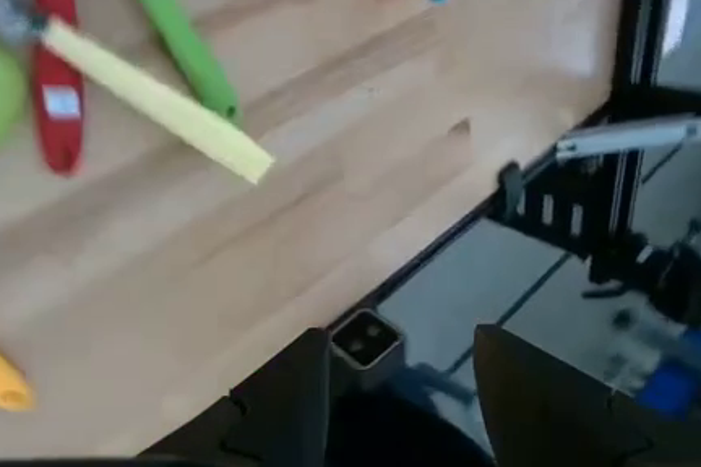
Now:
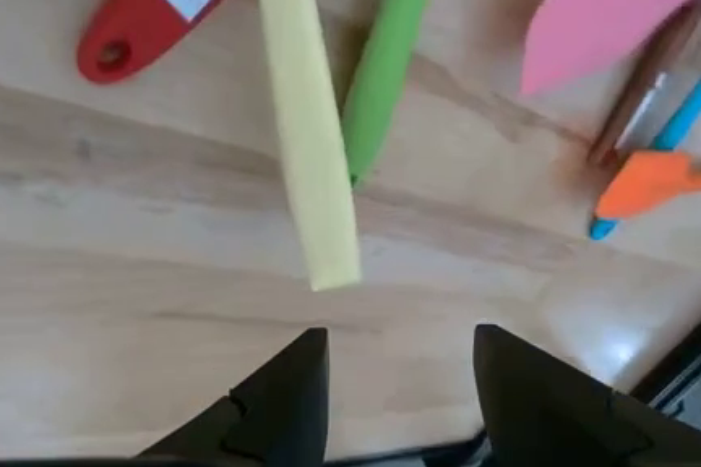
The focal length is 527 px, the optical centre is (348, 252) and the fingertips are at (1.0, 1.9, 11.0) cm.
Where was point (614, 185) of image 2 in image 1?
out of view
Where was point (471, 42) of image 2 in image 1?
out of view
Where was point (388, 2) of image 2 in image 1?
[149, 10]
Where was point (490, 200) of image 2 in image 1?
[336, 43]
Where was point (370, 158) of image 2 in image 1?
[227, 92]
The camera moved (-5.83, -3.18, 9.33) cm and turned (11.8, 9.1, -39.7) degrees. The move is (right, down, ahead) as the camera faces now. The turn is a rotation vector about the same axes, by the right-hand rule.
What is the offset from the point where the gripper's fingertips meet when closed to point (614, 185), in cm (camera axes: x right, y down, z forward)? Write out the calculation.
Match in image 1: out of view, so can't triangulate
Depth by eye ≈ 22.9 cm
Right of the camera = (x - centre x) * depth / focal length = (614 - 348) * 22.9 / 527 = 11.6 cm
Down from the camera = (y - centre y) * depth / focal length = (185 - 252) * 22.9 / 527 = -2.9 cm
From the fingertips = (right, down, depth) - fingertips = (11.6, -2.9, 22.9) - (1.0, 1.9, 11.0) = (10.6, -4.8, 11.9) cm
Between the fingers? no
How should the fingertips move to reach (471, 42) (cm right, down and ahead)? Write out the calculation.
Match in image 1: out of view, so can't triangulate
Depth by eye ≈ 17.3 cm
Right of the camera = (x - centre x) * depth / focal length = (471 - 348) * 17.3 / 527 = 4.0 cm
Down from the camera = (y - centre y) * depth / focal length = (42 - 252) * 17.3 / 527 = -6.9 cm
From the fingertips = (right, down, depth) - fingertips = (4.0, -6.9, 17.3) - (1.0, 1.9, 11.0) = (3.0, -8.8, 6.3) cm
Between the fingers? no
